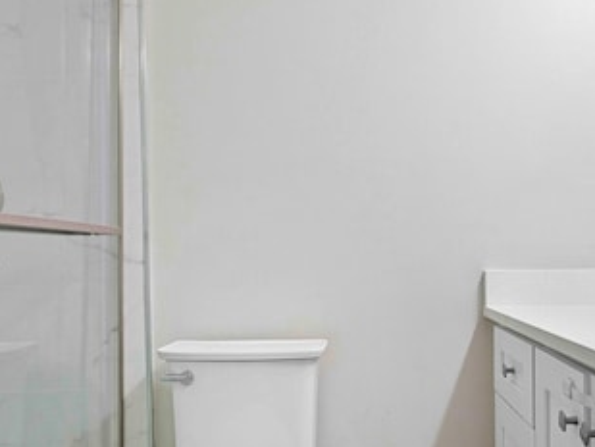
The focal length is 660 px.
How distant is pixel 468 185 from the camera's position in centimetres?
183

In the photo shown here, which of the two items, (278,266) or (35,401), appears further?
(278,266)

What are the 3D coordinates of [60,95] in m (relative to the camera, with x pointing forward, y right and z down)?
(1.59, -0.53, -0.29)

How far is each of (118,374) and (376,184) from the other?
88 centimetres

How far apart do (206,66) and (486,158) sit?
0.83 m

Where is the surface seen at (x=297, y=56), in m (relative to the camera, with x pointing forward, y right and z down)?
(1.89, 0.01, -0.46)

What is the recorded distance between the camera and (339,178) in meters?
1.85

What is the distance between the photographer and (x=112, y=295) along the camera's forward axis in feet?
5.91

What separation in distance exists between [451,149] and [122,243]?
37.3 inches

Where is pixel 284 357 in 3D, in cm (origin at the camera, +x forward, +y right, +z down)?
(164, -3, 34)

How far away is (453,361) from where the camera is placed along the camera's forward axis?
180cm

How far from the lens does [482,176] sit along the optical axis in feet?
5.99

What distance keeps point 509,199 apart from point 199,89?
36.4 inches

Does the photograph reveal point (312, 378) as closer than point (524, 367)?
No

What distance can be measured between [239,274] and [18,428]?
0.69m

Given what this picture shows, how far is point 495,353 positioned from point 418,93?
2.47 ft

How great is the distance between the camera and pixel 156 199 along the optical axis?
189cm

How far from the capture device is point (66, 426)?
5.13 feet

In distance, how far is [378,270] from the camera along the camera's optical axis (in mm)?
1831

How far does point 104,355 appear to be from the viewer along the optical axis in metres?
1.76
